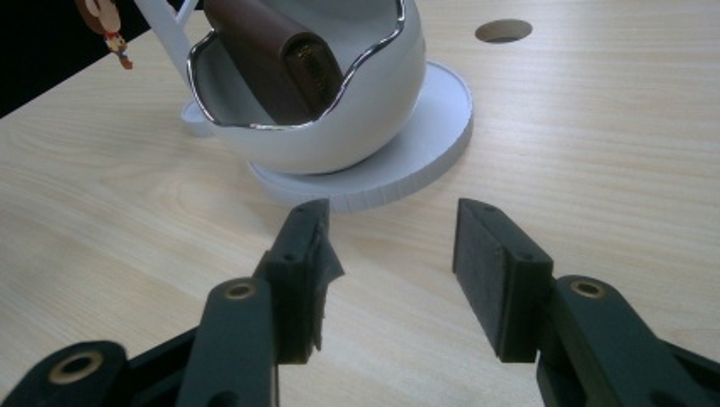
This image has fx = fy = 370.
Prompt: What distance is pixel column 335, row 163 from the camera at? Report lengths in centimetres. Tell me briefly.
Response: That's 20.2 centimetres.

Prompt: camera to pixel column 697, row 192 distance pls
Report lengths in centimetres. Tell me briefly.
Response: Roughly 18.5 centimetres from the viewpoint.

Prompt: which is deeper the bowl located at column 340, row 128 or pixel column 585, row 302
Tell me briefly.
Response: The bowl located at column 340, row 128, it's more distant.

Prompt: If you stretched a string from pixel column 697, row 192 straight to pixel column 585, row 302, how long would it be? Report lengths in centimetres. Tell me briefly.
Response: About 17.9 centimetres apart.

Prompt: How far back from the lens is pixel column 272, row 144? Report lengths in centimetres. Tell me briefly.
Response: The depth is 18.5 centimetres.

